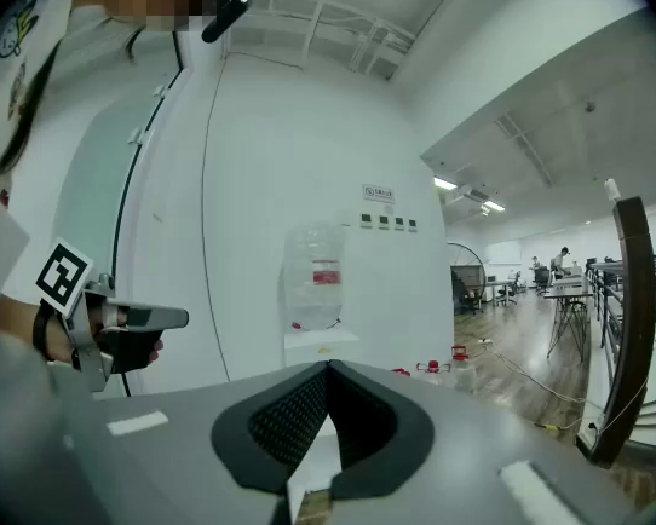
1. Locate the dispenser and estimate the distance from the camera (mm).
(316, 344), 638 millimeters
2. I need the actual distance from the surface at (206, 288) to the surface at (178, 244), not the on-screen one. (Unit: mm) Tell me briefly.
I'd say 267 millimeters.
